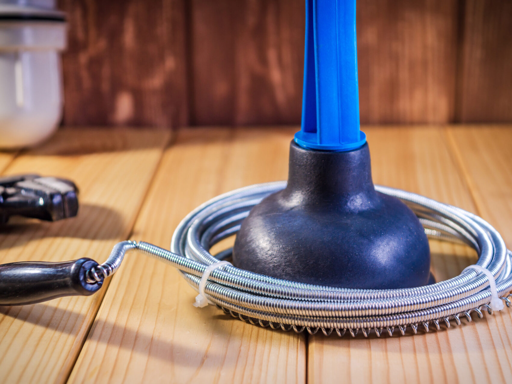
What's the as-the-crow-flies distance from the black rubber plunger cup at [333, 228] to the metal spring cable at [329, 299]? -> about 0.050m
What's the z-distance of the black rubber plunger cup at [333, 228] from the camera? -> about 0.556m
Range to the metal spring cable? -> about 0.531m
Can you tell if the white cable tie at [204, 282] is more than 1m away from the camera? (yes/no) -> no
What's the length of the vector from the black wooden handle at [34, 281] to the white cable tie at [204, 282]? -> about 0.107m
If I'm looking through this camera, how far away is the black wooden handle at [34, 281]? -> about 0.534m
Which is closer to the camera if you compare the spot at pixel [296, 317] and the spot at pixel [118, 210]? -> the spot at pixel [296, 317]
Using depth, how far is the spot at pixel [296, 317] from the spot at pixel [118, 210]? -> about 0.270m
